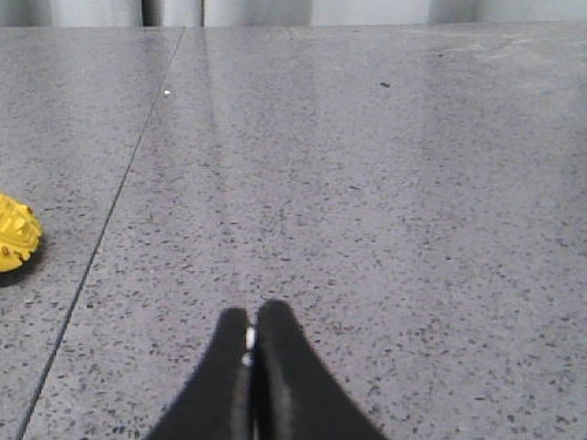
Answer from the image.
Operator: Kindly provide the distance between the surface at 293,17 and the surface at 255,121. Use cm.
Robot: around 28.9 cm
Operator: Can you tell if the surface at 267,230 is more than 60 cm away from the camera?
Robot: no
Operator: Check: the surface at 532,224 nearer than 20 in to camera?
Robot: yes
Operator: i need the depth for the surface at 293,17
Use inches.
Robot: around 27.0 in
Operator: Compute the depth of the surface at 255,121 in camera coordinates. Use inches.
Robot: around 17.2 in
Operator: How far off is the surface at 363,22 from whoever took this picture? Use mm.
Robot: around 685 mm
